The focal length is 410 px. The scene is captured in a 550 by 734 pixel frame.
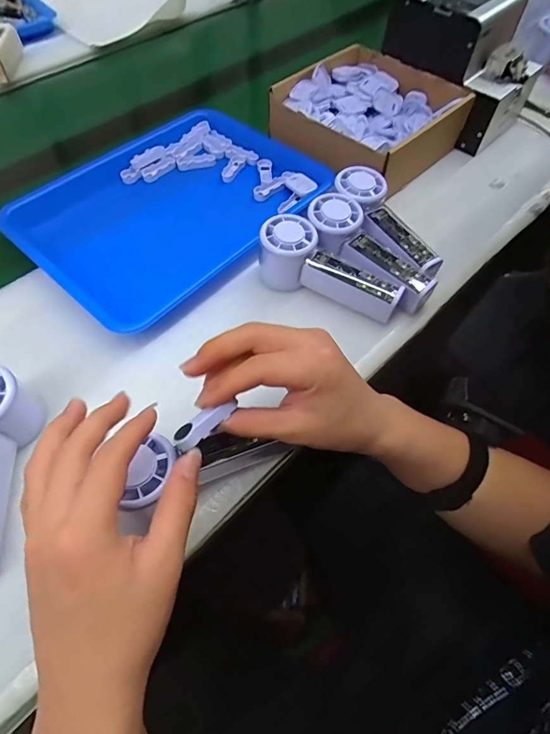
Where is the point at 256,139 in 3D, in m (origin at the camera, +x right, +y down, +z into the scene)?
(-0.025, -0.317, 0.575)

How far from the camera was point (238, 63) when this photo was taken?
3.254ft

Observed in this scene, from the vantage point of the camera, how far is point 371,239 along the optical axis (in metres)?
0.436

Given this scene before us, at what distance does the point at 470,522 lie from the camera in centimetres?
37.1

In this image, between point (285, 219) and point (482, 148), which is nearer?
point (285, 219)

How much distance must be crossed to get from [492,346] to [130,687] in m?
0.547

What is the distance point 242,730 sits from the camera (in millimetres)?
368

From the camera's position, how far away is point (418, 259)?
431mm

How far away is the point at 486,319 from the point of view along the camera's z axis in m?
0.573

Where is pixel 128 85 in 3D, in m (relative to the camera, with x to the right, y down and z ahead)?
(-0.309, -0.593, 0.866)

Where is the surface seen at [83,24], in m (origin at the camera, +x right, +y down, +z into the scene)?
(-0.354, -0.633, 0.761)

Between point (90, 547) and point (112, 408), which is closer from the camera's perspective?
point (90, 547)

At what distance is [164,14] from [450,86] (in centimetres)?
57.8

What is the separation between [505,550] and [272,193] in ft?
1.509

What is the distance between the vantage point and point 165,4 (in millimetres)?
772

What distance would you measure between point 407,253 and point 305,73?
0.317 metres

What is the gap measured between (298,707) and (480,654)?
9.10 inches

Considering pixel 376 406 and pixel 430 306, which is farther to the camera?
pixel 430 306

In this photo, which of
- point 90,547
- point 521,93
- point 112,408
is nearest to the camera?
point 90,547

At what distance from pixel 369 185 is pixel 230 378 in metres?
0.311

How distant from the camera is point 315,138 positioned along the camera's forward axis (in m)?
0.527

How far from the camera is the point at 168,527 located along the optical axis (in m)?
0.228

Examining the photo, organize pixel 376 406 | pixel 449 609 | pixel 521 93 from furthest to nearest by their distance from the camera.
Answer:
pixel 521 93 → pixel 449 609 → pixel 376 406
